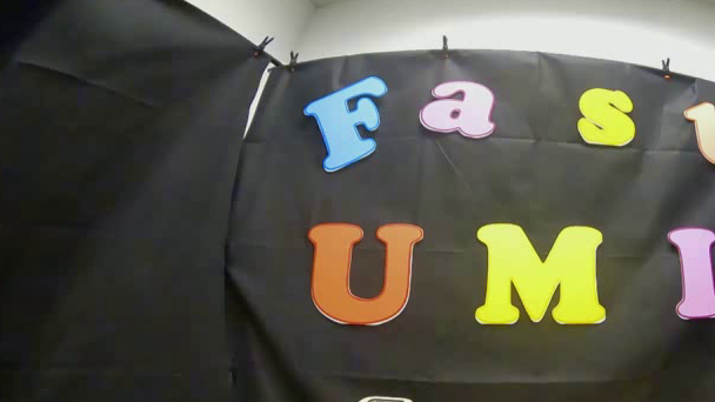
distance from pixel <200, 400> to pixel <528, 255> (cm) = 96.6
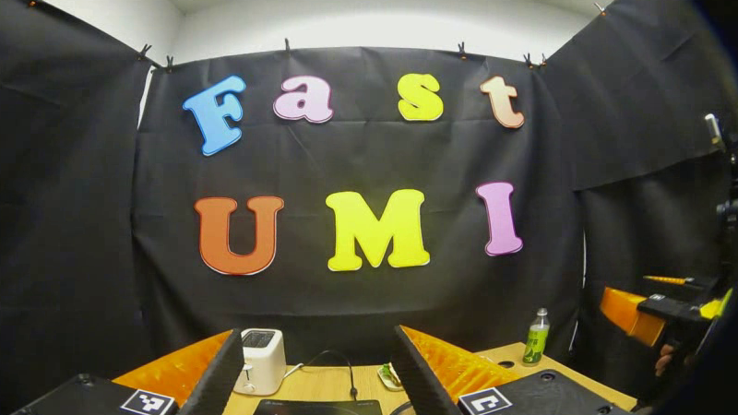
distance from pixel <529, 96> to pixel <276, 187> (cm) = 125.2
